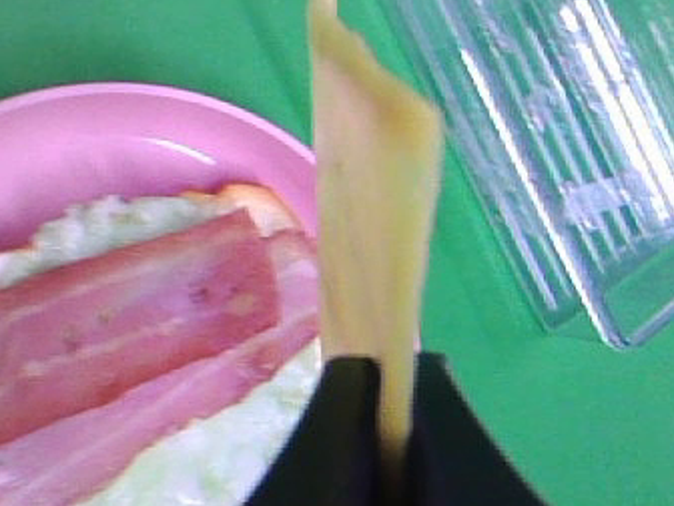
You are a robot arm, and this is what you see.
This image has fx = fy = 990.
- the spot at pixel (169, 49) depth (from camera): 37 centimetres
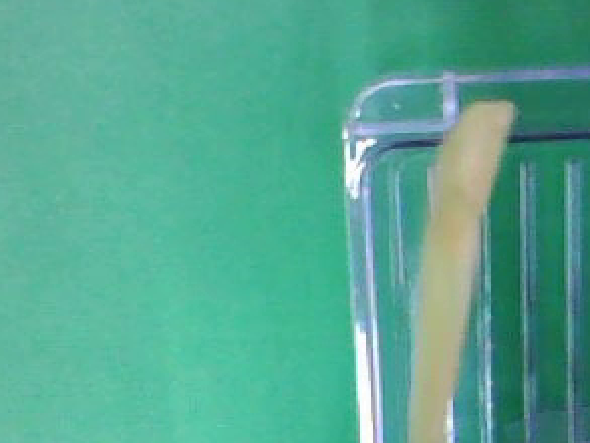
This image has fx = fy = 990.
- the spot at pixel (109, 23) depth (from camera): 24 centimetres
